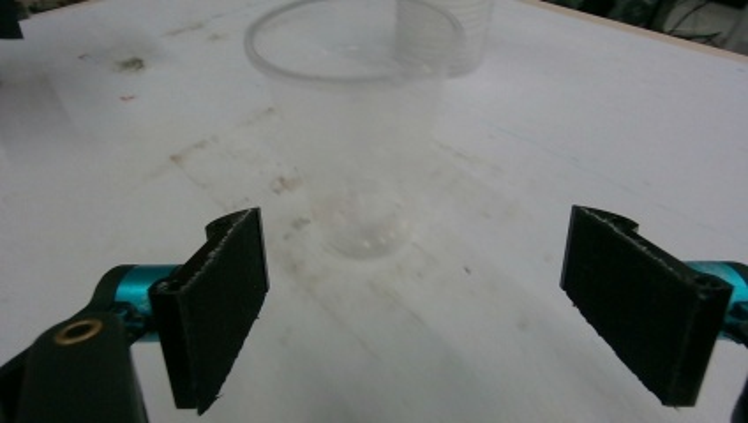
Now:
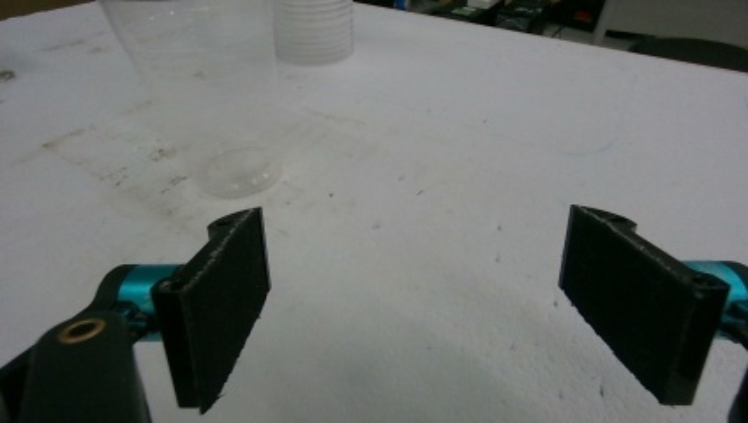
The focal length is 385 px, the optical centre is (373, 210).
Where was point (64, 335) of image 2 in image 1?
on the gripper
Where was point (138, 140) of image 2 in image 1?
[259, 161]
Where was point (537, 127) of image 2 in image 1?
[719, 201]
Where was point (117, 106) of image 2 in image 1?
[237, 114]
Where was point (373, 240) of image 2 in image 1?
[519, 346]
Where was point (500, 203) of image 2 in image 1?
hidden
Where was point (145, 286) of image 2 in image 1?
on the gripper
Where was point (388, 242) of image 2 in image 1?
[538, 352]
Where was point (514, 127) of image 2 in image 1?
[687, 198]
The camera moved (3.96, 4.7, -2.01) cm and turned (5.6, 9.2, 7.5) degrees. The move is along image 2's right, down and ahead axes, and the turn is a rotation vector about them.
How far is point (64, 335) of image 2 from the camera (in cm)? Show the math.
In image 1: it moves with the camera, so can't triangulate
Depth ≈ 5.6 cm
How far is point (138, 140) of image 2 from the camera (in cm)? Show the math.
In image 1: (259, 161)
Lens distortion: small
Without the rotation = (259, 161) rotated by (-5.6, -9.2, -7.5) degrees = (185, 217)
Disparity in y = 217 − 140 = 77 px
Pixels from centre = 217 − 210 = 7 px
Depth = (focal length × move down − pixels from centre × move ahead) / disparity = (385 × 4.7 − 7 × (-2.01)) / 77 = (1809.5 − (-14.07)) / 77 = 1823.57 / 77 = 23.7 cm
